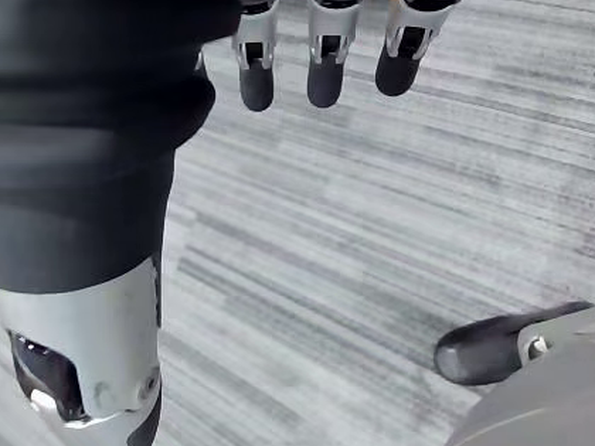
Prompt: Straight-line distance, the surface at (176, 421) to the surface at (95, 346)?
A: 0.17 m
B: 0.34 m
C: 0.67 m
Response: C

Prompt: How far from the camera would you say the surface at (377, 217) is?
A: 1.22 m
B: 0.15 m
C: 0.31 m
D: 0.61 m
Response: D

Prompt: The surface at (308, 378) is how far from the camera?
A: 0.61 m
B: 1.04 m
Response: A

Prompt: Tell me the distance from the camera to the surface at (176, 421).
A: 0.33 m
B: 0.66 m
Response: B

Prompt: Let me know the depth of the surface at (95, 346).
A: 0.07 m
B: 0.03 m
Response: A

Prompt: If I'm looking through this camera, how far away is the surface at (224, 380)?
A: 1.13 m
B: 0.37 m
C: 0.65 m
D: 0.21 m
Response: C

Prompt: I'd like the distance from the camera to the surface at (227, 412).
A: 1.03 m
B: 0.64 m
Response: B

